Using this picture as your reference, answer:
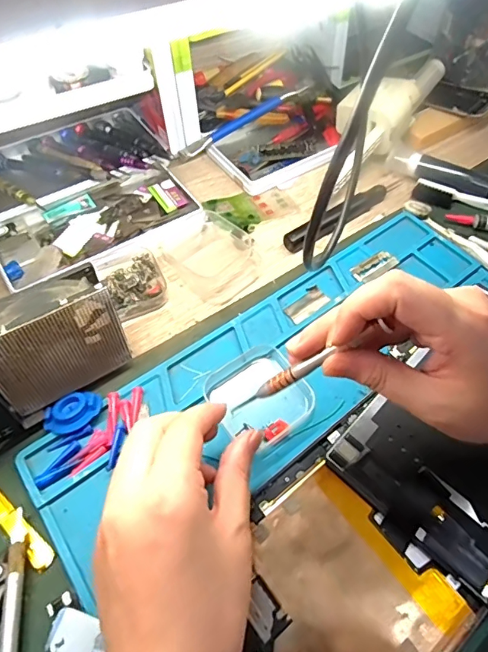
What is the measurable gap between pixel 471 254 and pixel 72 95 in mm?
380

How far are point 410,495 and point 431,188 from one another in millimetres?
300

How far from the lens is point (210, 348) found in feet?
1.178

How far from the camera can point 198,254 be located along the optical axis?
1.349 ft

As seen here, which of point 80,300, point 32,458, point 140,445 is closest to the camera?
point 140,445

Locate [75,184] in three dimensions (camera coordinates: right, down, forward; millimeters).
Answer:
(-162, -138, 459)

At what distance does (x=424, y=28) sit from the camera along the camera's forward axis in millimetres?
597

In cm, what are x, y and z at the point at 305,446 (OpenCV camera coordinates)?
(4.1, 7.8, 31.3)

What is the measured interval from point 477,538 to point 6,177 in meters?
0.501

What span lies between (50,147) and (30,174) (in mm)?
42

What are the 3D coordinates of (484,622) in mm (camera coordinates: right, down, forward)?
(128, 155, 251)

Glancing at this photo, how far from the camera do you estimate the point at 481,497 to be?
27.9cm

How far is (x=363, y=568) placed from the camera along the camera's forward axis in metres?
0.269

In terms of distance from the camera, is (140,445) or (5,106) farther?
(5,106)

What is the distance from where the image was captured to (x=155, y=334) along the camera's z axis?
377 millimetres

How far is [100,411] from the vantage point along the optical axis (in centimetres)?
32.7

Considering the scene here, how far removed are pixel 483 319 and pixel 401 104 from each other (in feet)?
1.061

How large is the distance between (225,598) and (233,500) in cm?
4.8

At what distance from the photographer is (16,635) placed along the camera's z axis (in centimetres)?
26.4

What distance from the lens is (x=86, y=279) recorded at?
0.990ft

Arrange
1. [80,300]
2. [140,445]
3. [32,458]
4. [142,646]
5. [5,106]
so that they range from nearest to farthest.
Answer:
[142,646], [140,445], [80,300], [32,458], [5,106]

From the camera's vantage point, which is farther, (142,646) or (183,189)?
(183,189)

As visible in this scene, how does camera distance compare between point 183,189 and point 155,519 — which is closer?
point 155,519
